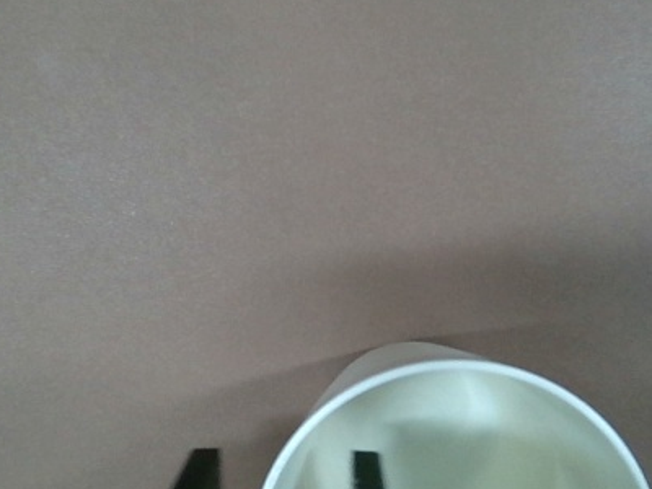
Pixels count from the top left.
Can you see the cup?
yes

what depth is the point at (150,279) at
20.1 cm or so.

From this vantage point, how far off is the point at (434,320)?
I'd estimate 19.8 cm.

